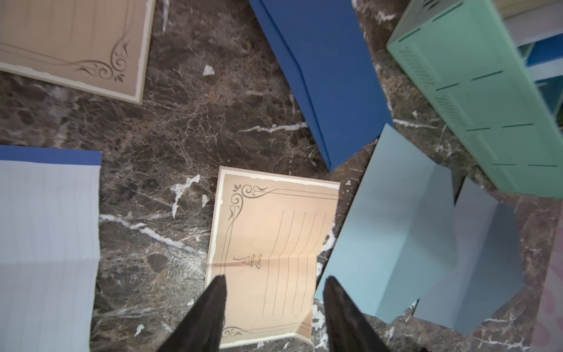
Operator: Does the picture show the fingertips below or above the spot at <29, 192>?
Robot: The fingertips appear below the spot at <29, 192> in the picture.
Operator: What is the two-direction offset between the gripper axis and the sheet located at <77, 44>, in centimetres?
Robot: To center the sheet located at <77, 44> on the tool axis, the gripper moves 14.8 cm left and 10.4 cm up.
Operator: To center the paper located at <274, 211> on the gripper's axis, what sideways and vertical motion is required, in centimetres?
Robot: To line the gripper up with the paper located at <274, 211> in its own frame, it should move 0.1 cm left and 3.1 cm down.
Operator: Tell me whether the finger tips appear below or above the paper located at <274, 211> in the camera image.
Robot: The finger tips appear below the paper located at <274, 211> in the camera image.
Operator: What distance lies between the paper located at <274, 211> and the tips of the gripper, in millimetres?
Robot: The gap is 103 mm.
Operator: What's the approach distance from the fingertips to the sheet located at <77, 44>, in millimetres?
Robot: 111 mm ahead.
